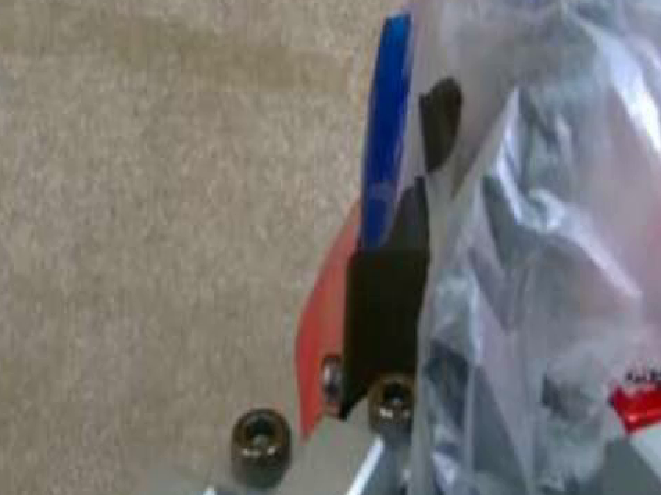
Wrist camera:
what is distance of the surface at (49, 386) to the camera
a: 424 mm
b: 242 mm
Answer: a
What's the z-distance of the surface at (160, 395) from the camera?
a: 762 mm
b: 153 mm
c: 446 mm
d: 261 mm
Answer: c
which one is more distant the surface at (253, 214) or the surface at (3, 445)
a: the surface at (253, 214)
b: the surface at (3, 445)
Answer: a
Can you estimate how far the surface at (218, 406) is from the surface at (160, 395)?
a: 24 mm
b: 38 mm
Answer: b
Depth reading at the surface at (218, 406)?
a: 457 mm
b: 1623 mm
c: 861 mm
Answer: a
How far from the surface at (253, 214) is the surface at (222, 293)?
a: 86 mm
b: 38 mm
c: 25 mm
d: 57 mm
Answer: d
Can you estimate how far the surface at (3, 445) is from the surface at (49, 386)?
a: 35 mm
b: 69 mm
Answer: a
